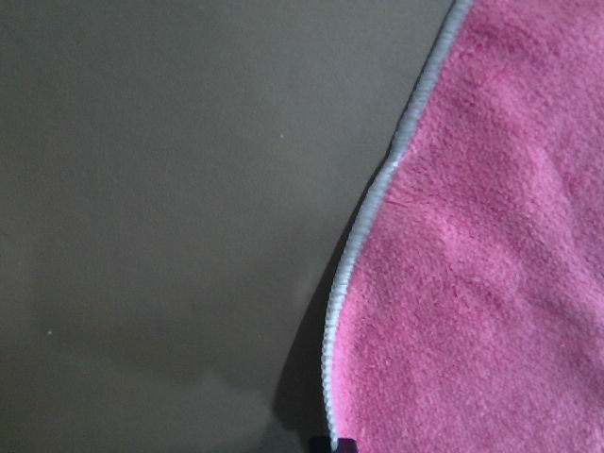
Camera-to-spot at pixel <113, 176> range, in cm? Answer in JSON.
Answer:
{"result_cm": 16.0}
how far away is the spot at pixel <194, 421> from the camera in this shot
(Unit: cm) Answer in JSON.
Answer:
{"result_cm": 16.9}
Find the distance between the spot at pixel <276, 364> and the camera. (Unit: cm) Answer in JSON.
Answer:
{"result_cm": 17.1}
